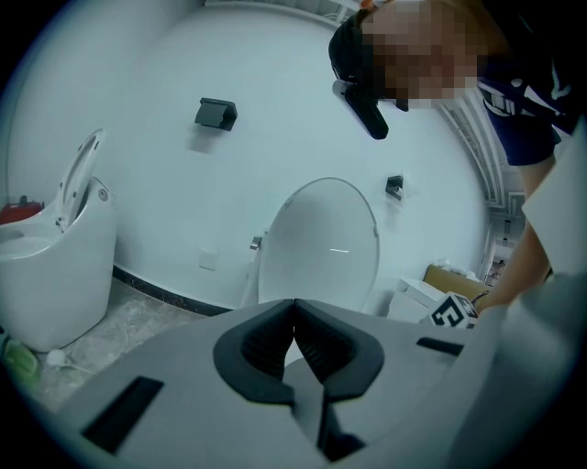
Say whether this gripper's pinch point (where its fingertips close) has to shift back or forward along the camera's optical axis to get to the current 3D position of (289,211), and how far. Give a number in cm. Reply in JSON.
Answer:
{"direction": "forward", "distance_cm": 27.9}

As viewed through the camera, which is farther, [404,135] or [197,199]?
[404,135]

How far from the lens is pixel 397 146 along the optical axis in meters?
0.815

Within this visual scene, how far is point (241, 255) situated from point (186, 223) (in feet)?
1.106

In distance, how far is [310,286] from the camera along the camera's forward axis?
391 mm

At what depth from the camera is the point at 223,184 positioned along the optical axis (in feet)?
2.071

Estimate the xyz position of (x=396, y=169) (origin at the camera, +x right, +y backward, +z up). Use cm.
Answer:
(76.8, -83.7, 47.3)

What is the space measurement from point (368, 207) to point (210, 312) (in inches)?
38.76

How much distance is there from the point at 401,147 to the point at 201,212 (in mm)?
1449

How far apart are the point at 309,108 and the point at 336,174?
437 millimetres

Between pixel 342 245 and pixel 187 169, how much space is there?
31.84 inches

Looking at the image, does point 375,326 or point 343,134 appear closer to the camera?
point 375,326

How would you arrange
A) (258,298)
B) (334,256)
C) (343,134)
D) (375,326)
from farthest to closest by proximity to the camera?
(343,134), (334,256), (258,298), (375,326)

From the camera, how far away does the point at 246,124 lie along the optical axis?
60.7 centimetres

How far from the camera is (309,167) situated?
706mm

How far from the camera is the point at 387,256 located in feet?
3.005

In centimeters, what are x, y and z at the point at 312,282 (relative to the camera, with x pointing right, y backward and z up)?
(5.6, -39.3, -14.8)

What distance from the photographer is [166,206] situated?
0.582 meters

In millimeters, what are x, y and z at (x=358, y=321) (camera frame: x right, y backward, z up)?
(38, -69, -52)

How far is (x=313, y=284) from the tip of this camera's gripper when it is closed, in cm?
30.5

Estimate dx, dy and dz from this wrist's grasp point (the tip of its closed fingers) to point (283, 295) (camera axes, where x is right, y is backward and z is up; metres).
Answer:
(-0.034, -0.262, -0.126)

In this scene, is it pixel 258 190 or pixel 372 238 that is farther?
pixel 258 190

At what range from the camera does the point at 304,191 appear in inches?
15.90

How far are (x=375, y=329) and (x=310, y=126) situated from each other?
0.900m

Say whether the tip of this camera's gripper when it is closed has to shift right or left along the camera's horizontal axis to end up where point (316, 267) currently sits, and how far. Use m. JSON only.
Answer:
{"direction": "right", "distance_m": 0.062}

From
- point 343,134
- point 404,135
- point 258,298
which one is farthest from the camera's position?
point 404,135

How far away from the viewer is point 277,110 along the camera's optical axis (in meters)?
0.624
